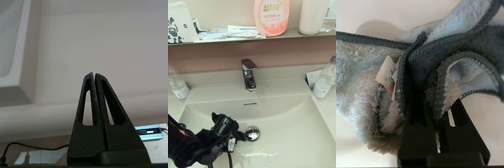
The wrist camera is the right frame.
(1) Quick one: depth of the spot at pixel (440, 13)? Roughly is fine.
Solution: approximately 14 cm
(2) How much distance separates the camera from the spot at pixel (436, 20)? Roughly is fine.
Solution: approximately 15 cm
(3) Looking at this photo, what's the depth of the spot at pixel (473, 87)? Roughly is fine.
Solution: approximately 14 cm
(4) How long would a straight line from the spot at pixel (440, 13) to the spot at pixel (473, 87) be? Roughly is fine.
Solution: approximately 7 cm
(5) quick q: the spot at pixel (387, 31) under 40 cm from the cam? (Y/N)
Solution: Y
